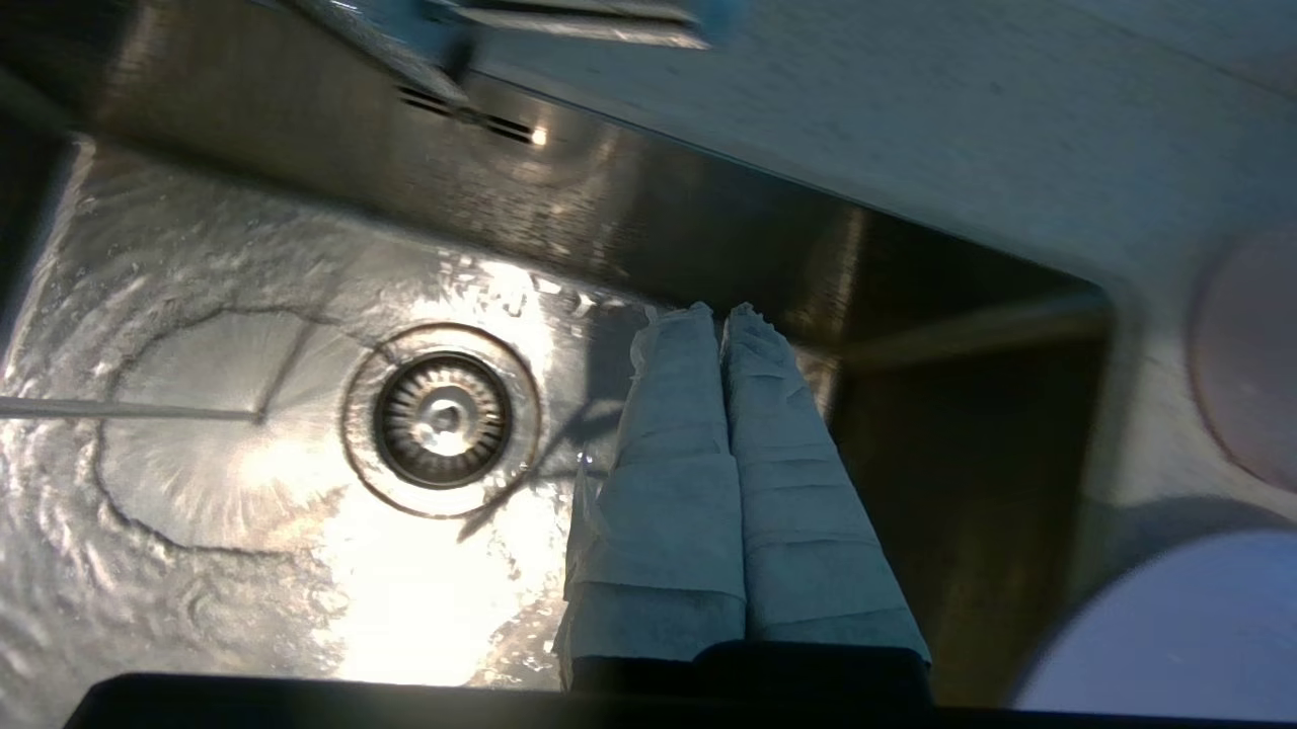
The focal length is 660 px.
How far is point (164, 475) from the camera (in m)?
0.381
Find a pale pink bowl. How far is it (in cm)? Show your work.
Position in the image: (1250, 355)
Edges: (1241, 240), (1241, 468)
Span in the image = 468 - 240 = 228 px
Physical span: about 9.0 cm
Depth = focal length * physical span / span in the image = 660 * 9.0 / 228 = 26.1 cm
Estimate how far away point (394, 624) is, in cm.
39.6
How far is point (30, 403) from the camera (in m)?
0.370
